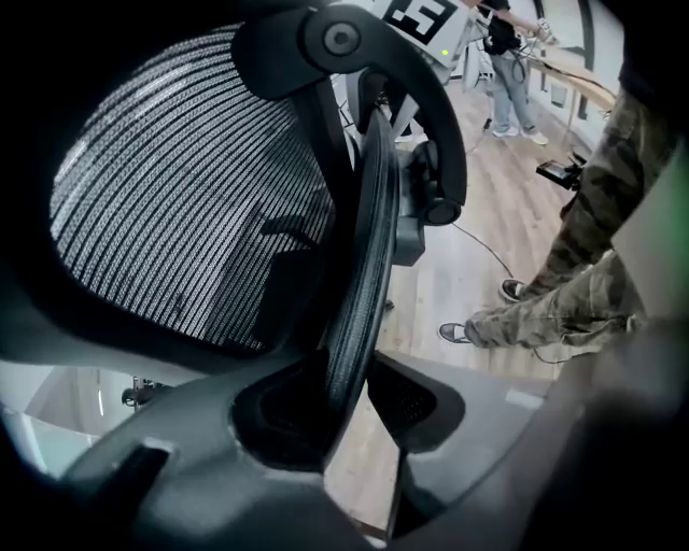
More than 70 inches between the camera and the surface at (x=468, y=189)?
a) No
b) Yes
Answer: a
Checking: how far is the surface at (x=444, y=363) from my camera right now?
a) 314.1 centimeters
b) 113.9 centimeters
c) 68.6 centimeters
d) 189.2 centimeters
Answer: c
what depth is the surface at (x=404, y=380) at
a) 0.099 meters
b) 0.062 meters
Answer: b
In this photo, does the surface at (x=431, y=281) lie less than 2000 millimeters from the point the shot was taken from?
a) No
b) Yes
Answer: b
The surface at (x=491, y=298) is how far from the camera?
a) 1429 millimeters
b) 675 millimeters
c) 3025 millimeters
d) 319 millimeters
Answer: b
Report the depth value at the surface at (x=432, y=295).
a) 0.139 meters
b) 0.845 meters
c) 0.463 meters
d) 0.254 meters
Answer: b
